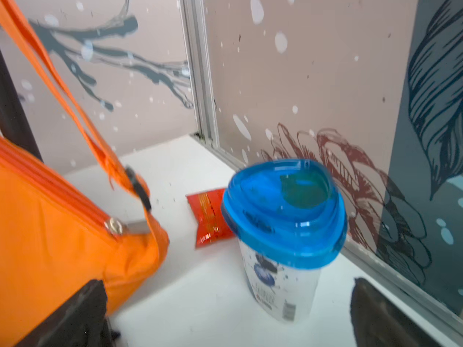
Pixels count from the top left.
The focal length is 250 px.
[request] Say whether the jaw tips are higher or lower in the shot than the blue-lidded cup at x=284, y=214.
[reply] In the shot, the jaw tips appear lower than the blue-lidded cup at x=284, y=214.
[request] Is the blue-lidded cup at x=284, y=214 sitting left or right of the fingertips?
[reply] Confirmed: right.
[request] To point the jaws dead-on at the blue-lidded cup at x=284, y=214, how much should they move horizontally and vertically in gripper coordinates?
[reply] It's 4.1 centimetres right and 3.2 centimetres down.
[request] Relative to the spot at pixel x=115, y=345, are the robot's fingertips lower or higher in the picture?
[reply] The robot's fingertips are higher in the picture.
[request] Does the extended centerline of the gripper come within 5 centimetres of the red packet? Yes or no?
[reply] No.
